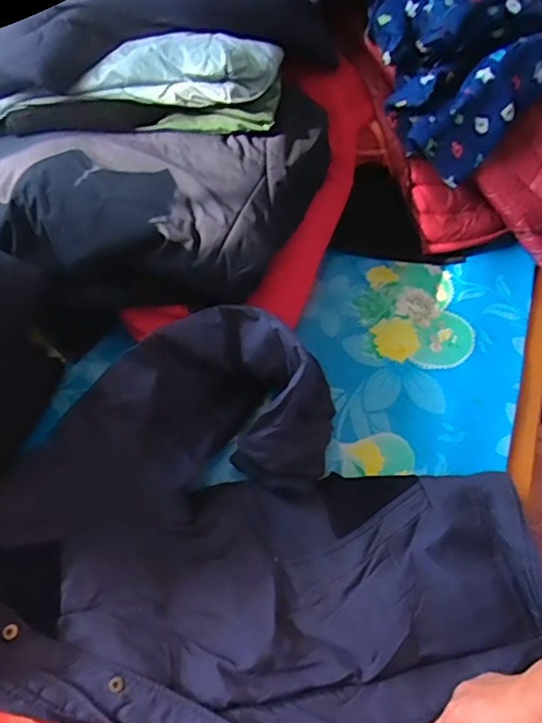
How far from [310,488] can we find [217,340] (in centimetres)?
20.4

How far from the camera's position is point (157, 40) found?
66.4 centimetres

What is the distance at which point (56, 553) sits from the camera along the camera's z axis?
1.953ft

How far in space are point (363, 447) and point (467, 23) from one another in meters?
0.57

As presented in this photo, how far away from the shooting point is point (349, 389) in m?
0.74

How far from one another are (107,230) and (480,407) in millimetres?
500

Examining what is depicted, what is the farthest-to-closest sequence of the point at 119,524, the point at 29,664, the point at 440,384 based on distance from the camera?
the point at 440,384 > the point at 119,524 > the point at 29,664

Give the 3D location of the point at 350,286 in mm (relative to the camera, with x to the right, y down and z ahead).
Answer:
(117, -110, 827)

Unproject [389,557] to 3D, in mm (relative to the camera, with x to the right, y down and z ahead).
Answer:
(128, 212, 596)

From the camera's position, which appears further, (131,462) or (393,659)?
(131,462)

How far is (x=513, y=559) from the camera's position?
0.61 metres

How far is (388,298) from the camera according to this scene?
2.683 ft

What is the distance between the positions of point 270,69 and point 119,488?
0.52 meters

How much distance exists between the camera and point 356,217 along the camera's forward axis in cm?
90.4

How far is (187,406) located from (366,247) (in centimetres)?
42.8

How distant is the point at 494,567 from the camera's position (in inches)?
24.03

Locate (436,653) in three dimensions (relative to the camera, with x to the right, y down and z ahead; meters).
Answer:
(0.166, 0.292, 0.549)

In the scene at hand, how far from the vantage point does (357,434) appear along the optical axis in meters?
0.71

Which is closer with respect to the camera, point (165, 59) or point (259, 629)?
point (259, 629)

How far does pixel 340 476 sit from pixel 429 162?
45.1cm

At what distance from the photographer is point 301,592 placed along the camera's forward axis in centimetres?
58.0

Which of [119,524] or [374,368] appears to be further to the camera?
[374,368]

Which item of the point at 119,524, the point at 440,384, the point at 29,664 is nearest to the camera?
the point at 29,664
